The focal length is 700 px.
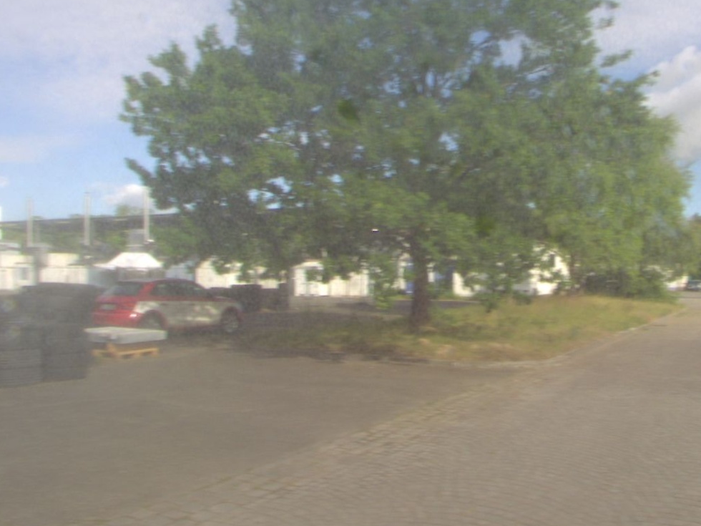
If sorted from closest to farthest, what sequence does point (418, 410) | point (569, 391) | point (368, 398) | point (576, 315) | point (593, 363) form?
point (418, 410), point (368, 398), point (569, 391), point (593, 363), point (576, 315)

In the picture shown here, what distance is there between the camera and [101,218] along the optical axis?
243ft

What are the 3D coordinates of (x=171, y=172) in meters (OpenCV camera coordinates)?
(-3.86, -1.89, 15.96)

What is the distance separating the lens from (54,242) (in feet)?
254

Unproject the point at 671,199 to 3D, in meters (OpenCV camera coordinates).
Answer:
(13.98, -2.68, 29.40)

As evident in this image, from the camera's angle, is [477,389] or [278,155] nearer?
[477,389]

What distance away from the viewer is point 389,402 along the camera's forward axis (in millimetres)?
8859

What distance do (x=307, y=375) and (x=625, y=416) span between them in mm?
5067

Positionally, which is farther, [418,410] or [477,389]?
[477,389]

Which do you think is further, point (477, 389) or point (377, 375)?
point (377, 375)

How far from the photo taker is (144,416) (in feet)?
25.9

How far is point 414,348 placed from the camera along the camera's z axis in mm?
13659

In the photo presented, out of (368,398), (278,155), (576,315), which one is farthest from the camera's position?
(576,315)

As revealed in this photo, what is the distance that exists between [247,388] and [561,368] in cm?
608

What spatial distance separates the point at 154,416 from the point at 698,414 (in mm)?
6208

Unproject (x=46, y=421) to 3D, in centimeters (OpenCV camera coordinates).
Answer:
(-315, 160, 768)

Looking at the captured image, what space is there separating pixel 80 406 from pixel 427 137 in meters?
8.34

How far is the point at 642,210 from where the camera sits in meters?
28.6

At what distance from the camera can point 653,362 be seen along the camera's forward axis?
13.0 metres

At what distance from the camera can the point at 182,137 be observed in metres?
13.0

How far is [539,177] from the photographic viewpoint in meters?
13.8

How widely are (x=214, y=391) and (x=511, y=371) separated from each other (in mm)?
5308

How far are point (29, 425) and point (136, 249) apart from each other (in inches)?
2494
